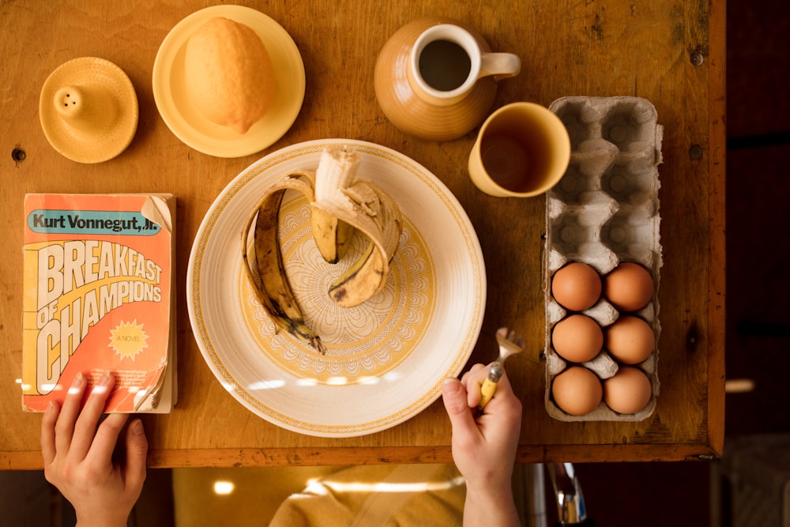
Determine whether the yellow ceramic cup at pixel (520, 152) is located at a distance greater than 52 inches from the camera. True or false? False
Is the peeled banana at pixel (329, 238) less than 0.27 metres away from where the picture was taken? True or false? False
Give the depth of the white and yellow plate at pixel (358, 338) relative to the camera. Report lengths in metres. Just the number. 0.563
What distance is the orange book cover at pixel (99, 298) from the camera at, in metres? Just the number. 0.559
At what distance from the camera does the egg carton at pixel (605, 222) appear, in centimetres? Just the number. 54.0
